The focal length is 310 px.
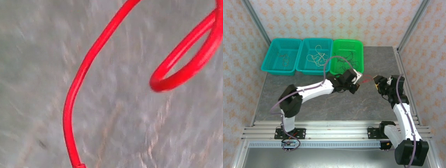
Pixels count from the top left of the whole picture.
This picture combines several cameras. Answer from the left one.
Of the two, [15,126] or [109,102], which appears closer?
[15,126]

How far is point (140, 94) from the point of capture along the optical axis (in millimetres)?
259

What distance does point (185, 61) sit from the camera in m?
0.28

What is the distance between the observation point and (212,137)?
0.27 metres

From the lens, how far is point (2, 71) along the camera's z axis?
23.1cm

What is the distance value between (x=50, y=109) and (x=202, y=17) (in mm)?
177

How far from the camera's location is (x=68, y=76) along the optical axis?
246mm

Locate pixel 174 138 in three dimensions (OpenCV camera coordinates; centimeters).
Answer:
(5.2, 4.5, 25.4)

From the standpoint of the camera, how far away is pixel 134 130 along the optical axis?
24.6 cm

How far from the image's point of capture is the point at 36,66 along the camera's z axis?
0.24m

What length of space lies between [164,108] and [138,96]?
1.00 inches

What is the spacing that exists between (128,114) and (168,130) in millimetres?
37

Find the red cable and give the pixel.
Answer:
(66, 110)

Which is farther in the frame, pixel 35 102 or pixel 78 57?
pixel 78 57

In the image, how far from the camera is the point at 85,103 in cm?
24.2

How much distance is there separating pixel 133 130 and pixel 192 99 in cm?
6.4

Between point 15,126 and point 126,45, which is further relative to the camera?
point 126,45

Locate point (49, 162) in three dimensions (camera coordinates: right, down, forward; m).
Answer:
(-0.045, 0.057, 0.217)
